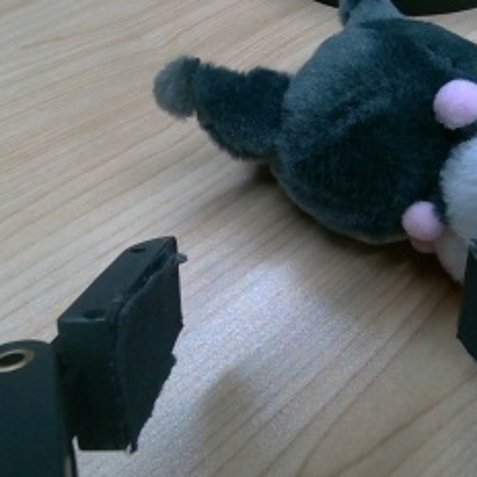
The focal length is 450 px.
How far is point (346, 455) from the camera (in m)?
0.110
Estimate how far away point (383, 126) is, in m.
0.111
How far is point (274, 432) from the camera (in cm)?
11.3
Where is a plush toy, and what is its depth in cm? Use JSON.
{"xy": [391, 134], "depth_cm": 11.1}
